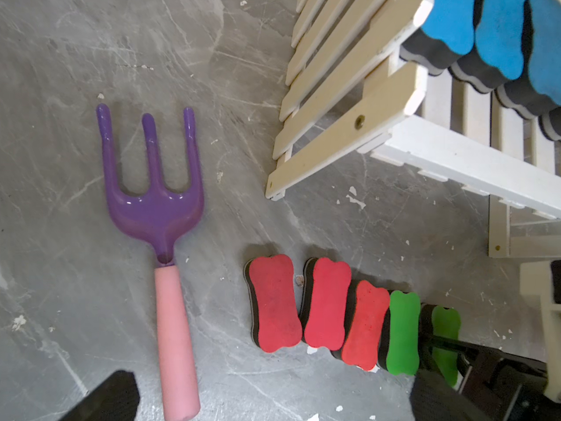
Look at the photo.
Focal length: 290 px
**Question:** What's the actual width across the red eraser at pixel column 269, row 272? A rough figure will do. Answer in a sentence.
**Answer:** The red eraser at pixel column 269, row 272 is approximately 4 centimetres in width.

